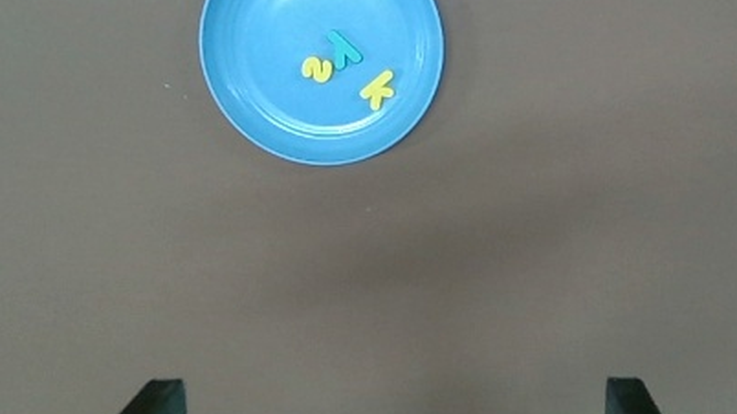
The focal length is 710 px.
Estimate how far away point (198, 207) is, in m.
0.626
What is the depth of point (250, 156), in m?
0.618
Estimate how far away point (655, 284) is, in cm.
65.9
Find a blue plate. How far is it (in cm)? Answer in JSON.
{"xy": [321, 30], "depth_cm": 59.0}
